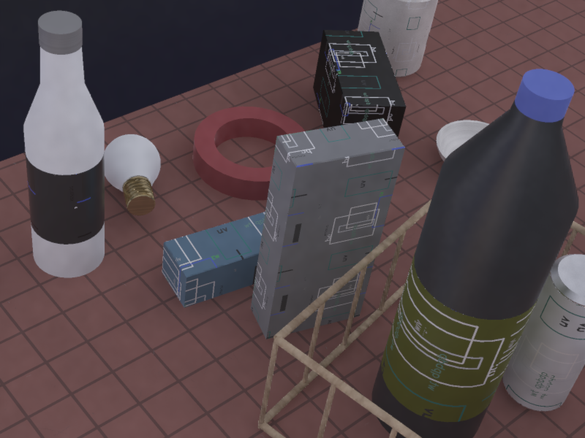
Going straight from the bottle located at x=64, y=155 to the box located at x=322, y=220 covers 19.8 centimetres.
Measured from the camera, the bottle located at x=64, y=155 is 71.9 centimetres away.
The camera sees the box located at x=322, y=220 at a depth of 71.3 centimetres.
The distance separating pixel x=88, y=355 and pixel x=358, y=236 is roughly 23.0 centimetres.
